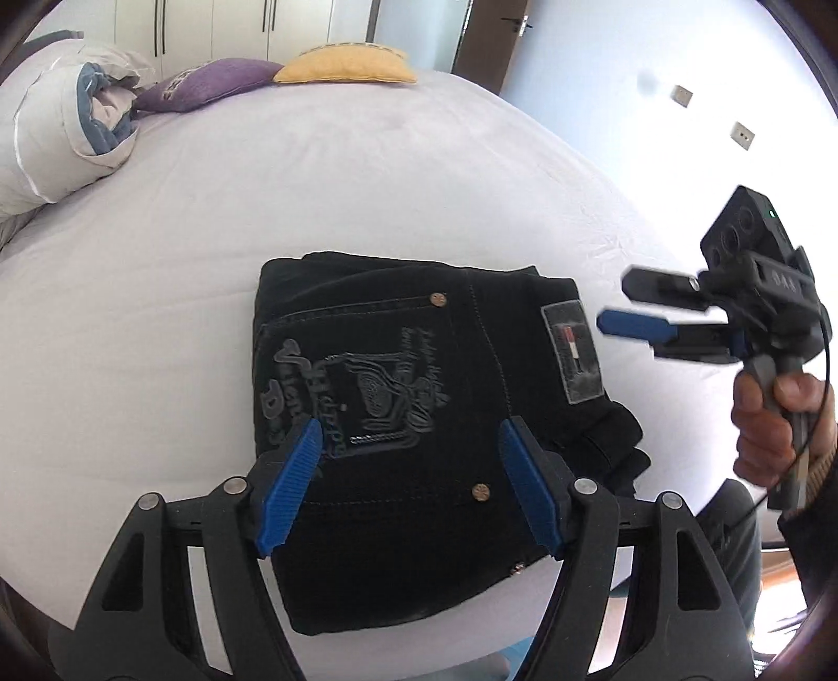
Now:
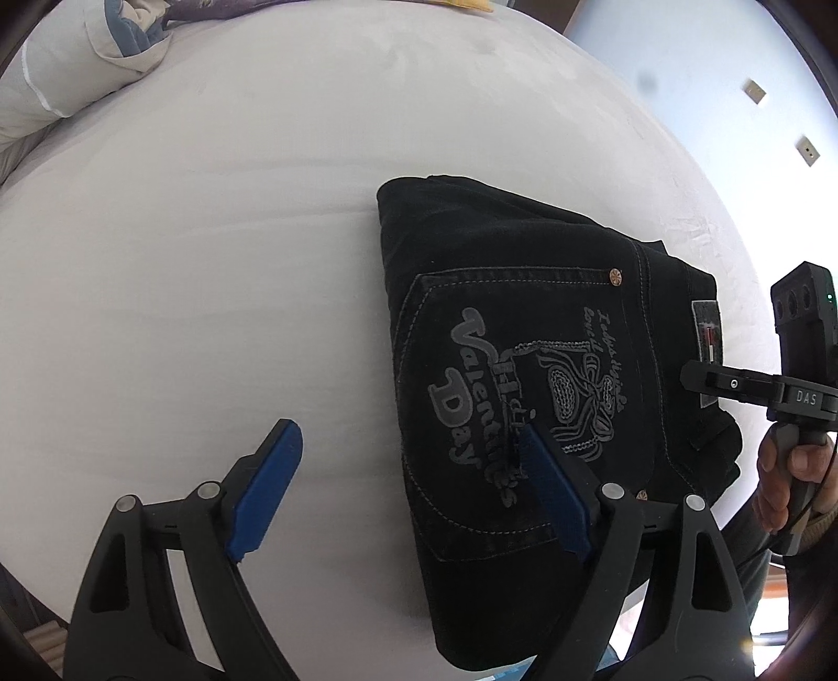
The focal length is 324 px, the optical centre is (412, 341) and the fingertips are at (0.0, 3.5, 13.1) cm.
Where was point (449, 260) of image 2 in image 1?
[284, 311]
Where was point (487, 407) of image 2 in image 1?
[296, 402]
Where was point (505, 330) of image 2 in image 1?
[321, 350]
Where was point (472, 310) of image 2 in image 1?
[290, 340]
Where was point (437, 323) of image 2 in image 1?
[268, 352]
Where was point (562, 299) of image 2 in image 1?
[379, 324]
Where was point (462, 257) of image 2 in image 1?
[293, 307]
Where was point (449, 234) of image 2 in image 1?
[288, 294]
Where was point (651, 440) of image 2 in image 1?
[487, 431]
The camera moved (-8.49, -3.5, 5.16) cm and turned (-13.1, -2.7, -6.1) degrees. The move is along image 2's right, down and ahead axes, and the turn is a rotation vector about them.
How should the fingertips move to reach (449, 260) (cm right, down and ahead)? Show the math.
In image 1: (284, 311)
Lens distortion: small
Corrected for the turn = (284, 311) rotated by (13.1, 2.7, 6.1) degrees = (303, 221)
Parallax in x = 303 - 449 = -146 px
Pixels from centre = 303 - 412 = -109 px
Depth = (focal length * move right - pixels from centre * move ahead) / parallax = (324 * (-8.49) - (-109) * 5.16) / (-146) = (-2750.76 - (-562.44)) / (-146) = -2188.32 / (-146) = 15.0 cm
Right of the camera ~ 1.7 cm
Down from the camera ~ -3.9 cm
From the fingertips = (right, down, depth) - fingertips = (1.7, -3.9, 15.0) - (0.0, 3.5, 13.1) = (1.7, -7.4, 1.9) cm
Between the fingers? no
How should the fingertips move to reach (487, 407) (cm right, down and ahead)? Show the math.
In image 1: (296, 402)
Lens distortion: small
Corrected for the turn = (296, 402) rotated by (13.1, 2.7, 6.1) degrees = (313, 315)
Parallax in x = 313 - 487 = -174 px
Pixels from centre = 313 - 412 = -99 px
Depth = (focal length * move right - pixels from centre * move ahead) / parallax = (324 * (-8.49) - (-99) * 5.16) / (-174) = (-2750.76 - (-510.84)) / (-174) = -2239.92 / (-174) = 12.9 cm
Right of the camera = (x - centre x) * depth / focal length = (487 - 412) * 12.9 / 324 = 3.0 cm
Down from the camera = (y - centre y) * depth / focal length = (407 - 341) * 12.9 / 324 = 2.6 cm
From the fingertips = (right, down, depth) - fingertips = (3.0, 2.6, 12.9) - (0.0, 3.5, 13.1) = (3.0, -0.9, -0.2) cm
Between the fingers? maybe
